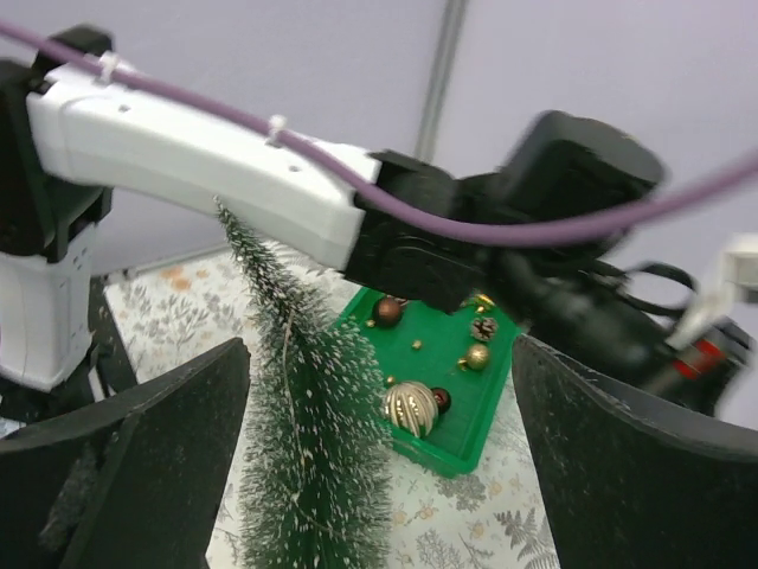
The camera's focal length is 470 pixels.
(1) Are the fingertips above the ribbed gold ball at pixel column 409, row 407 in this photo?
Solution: Yes.
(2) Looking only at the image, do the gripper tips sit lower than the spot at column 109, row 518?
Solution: No.
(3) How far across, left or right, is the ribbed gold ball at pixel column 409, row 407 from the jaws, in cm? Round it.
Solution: Maybe 3 cm to the right.
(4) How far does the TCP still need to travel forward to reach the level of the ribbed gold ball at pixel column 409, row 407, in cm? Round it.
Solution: Roughly 17 cm ahead of the tips.
